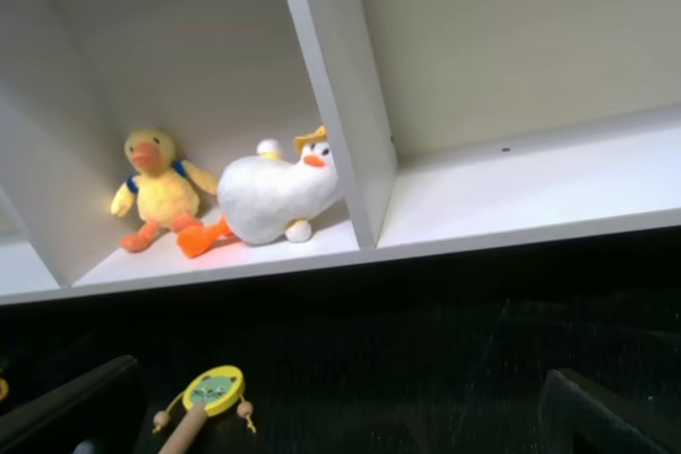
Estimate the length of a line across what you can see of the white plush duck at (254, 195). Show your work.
Real span ~ 6.6 cm
Endpoints: (245, 157), (266, 242)
Span in the image = sqrt((266 - 245)**2 + (242 - 157)**2) = 88 px
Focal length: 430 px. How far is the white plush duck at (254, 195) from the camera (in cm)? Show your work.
Distance from the camera = focal length * real span / span in the image = 430 * 6.6 / 88 = 32.2 cm
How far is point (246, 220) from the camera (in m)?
0.322
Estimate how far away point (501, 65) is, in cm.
34.7
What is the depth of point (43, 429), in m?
0.066
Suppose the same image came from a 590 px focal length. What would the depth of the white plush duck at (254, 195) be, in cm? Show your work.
Distance from the camera = focal length * real span / span in the image = 590 * 6.6 / 88 = 44.2 cm
